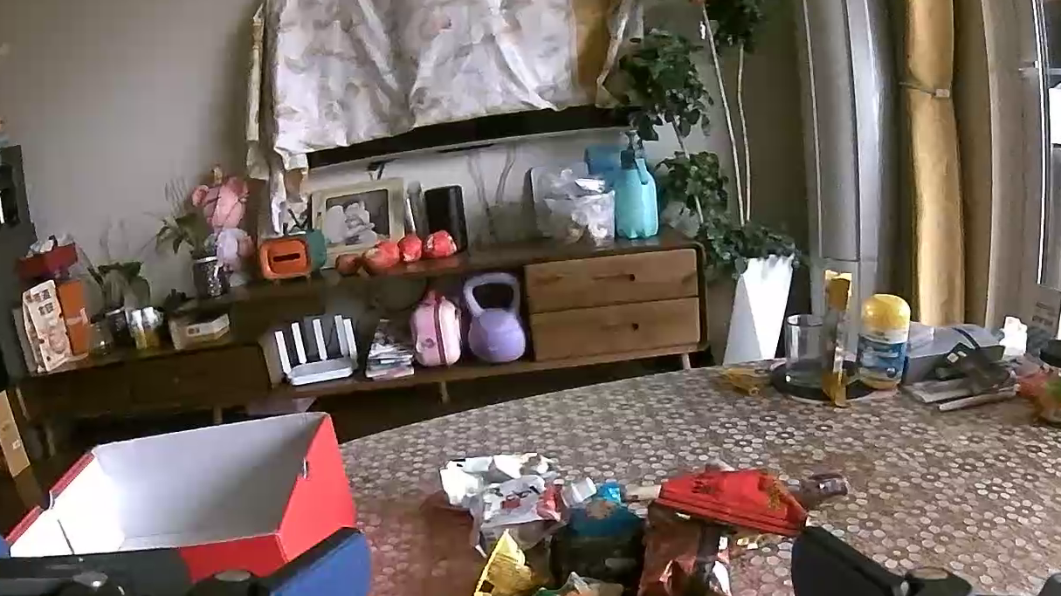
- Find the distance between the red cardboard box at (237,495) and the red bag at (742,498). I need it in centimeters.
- I get 47.0 cm.
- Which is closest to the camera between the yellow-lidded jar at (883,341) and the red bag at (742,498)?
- The red bag, I think.
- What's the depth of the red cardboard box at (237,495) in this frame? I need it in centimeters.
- 57.4 cm, roughly.
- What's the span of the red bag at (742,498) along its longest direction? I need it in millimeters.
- Maybe 103 mm.
